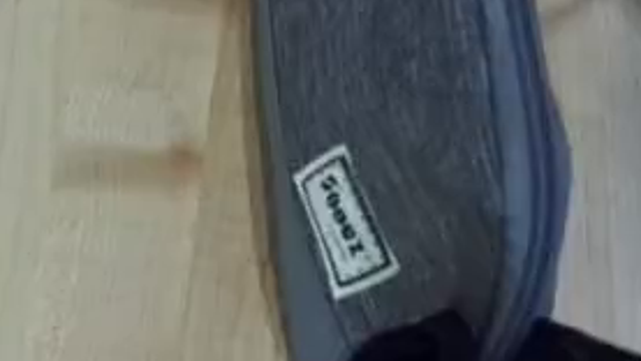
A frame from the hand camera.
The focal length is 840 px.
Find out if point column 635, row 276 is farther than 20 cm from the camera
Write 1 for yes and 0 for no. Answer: 1
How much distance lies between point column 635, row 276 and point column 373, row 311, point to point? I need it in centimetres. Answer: 10.7 cm
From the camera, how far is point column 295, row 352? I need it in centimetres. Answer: 23.7 cm
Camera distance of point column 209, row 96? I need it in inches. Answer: 11.1 in
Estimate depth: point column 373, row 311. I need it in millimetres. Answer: 220 mm
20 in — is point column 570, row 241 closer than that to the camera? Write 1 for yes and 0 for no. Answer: 1
